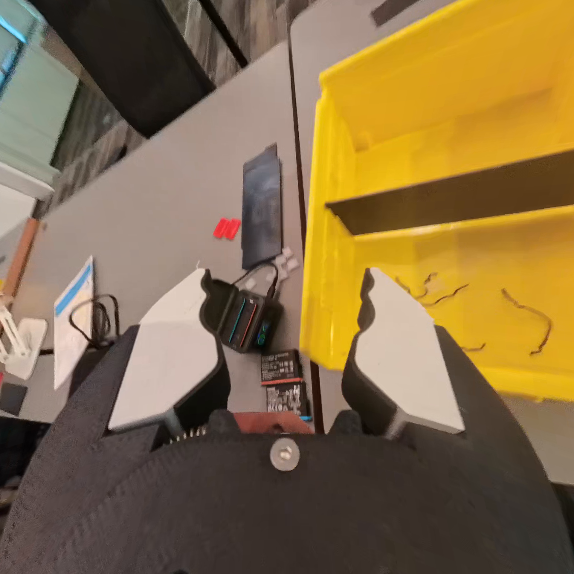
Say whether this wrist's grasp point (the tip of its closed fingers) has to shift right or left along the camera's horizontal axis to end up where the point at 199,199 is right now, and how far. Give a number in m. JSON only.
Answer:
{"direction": "left", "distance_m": 0.181}

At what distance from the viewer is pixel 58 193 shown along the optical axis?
342.4 cm

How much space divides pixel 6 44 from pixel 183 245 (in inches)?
245.89

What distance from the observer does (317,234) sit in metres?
0.21

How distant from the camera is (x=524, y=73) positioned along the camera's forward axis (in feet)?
0.73

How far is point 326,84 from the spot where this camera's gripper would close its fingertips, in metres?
0.23

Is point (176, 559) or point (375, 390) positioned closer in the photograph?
point (176, 559)

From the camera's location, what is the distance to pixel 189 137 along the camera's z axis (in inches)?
23.24

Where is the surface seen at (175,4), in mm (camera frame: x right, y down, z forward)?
(-1383, -3496, 2982)

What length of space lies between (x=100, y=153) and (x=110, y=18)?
10.317 feet

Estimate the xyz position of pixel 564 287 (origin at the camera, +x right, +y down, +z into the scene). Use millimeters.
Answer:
(220, 0, 191)

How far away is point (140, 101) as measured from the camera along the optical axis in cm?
84.1

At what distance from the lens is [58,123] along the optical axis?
402.0 cm

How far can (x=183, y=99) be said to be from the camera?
785mm

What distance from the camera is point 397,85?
24.4 centimetres

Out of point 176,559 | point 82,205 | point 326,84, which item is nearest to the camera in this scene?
point 176,559

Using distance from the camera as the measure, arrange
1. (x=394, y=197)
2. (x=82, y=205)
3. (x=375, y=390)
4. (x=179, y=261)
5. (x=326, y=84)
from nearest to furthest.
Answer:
(x=375, y=390)
(x=394, y=197)
(x=326, y=84)
(x=179, y=261)
(x=82, y=205)

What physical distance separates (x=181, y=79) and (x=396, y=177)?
2.662 feet

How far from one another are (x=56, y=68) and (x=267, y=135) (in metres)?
6.43

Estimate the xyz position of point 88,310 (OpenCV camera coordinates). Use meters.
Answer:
(-0.468, 0.055, 0.568)

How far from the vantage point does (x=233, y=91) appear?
0.54 metres

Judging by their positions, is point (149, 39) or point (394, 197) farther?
point (149, 39)

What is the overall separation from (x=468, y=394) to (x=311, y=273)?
0.472ft

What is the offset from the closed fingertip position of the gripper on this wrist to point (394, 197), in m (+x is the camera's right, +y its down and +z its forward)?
(0.091, -0.065, 0.061)

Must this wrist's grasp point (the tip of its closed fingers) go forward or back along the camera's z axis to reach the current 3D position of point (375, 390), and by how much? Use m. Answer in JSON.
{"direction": "back", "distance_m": 0.078}

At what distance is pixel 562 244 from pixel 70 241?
1129 mm

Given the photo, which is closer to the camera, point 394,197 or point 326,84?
point 394,197
